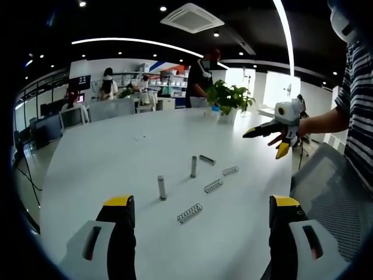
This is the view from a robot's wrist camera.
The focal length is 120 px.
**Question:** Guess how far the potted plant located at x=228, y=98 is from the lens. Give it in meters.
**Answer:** 0.827 meters

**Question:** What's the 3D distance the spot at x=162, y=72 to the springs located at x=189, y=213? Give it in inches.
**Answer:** 173.1 inches

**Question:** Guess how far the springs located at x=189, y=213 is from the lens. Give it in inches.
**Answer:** 8.3 inches

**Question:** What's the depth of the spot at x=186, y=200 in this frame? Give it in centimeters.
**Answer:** 24.1 centimeters

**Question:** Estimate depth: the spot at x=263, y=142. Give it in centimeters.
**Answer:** 63.1 centimeters

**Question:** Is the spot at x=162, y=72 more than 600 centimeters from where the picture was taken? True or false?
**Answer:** false

